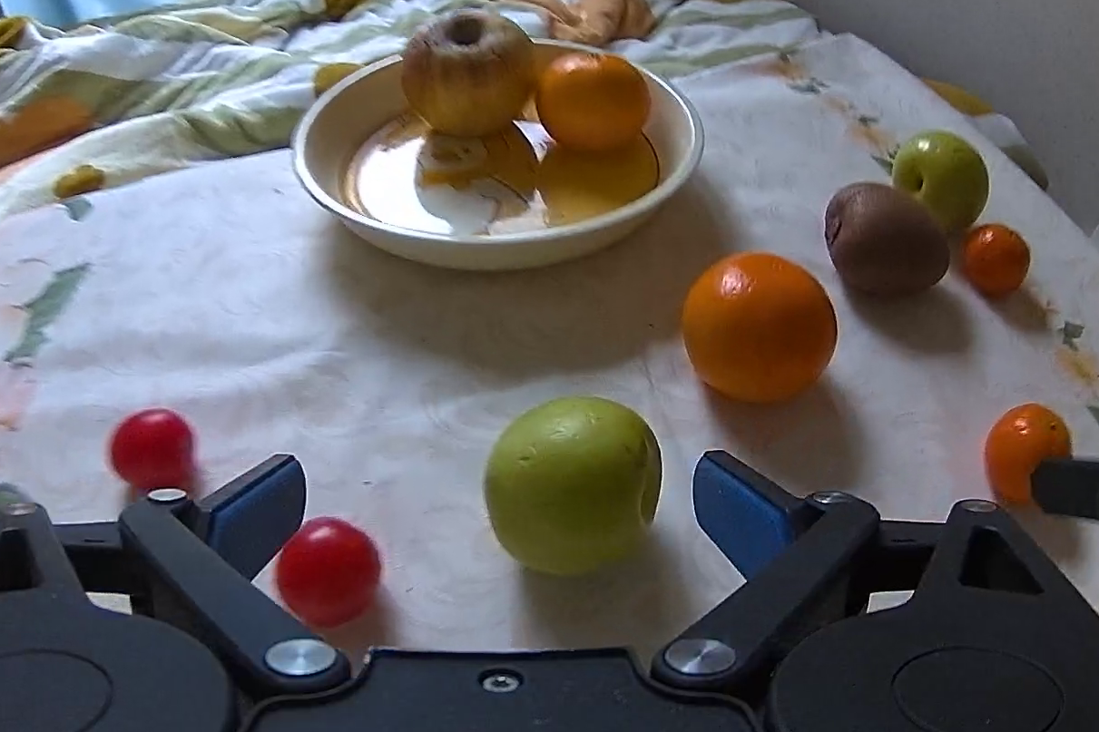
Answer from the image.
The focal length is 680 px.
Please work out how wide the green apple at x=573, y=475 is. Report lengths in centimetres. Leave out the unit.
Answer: 4.8
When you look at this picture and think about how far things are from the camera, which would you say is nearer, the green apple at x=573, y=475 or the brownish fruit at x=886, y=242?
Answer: green apple
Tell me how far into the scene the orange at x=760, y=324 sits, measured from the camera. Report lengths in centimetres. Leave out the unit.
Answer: 21.4
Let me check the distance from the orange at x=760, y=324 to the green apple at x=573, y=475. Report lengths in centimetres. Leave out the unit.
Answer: 9.0
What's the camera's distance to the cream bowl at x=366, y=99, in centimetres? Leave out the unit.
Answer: 36.3
